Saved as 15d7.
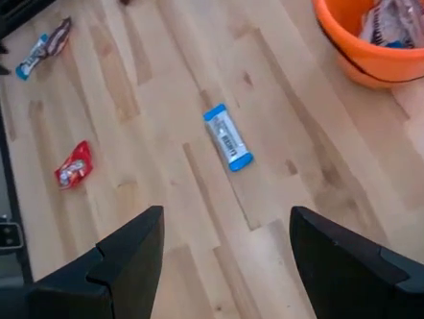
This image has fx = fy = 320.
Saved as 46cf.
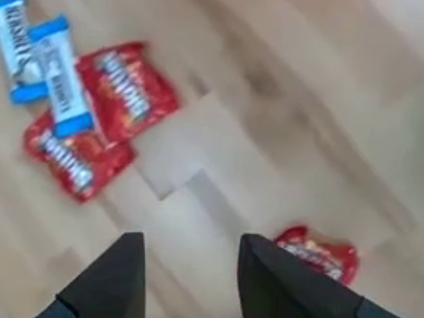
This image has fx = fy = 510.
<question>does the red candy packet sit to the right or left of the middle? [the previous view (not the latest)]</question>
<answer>left</answer>
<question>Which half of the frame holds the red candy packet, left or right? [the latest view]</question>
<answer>left</answer>
